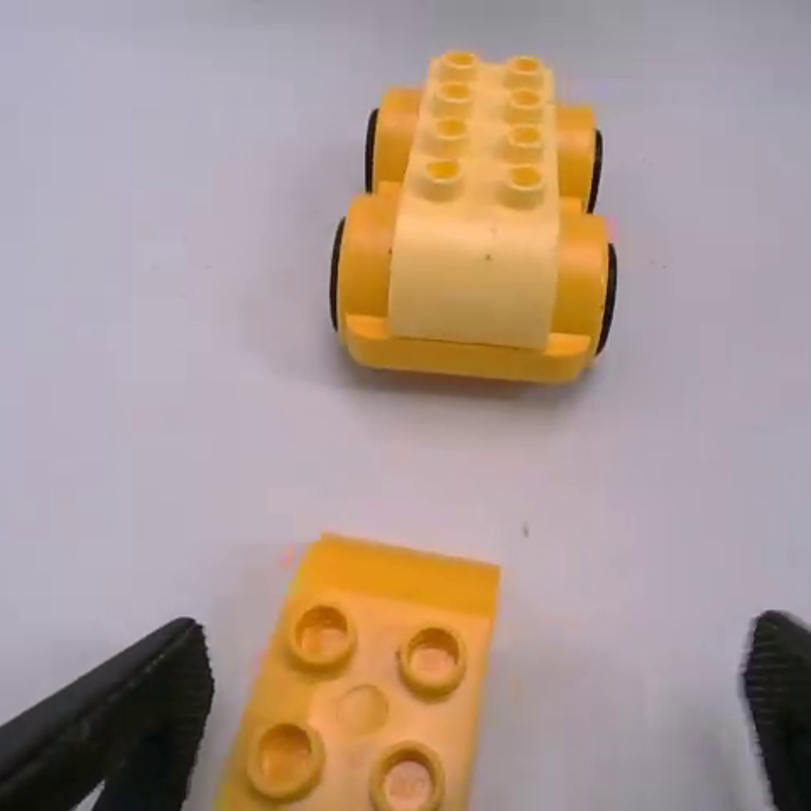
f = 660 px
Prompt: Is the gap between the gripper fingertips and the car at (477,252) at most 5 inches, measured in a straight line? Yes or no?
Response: Yes.

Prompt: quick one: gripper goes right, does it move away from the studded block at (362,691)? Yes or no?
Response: Yes.

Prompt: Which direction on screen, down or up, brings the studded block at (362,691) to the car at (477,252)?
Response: up

